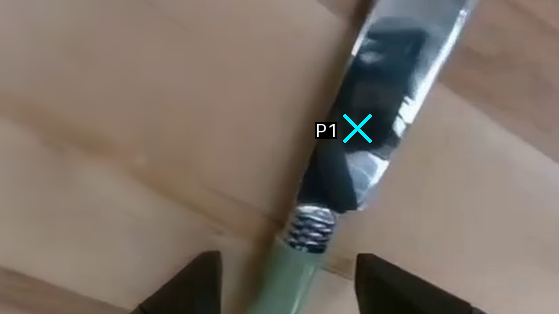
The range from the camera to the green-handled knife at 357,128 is 8.9 cm.
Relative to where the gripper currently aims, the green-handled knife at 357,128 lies 1.0 cm right and 3.7 cm up.
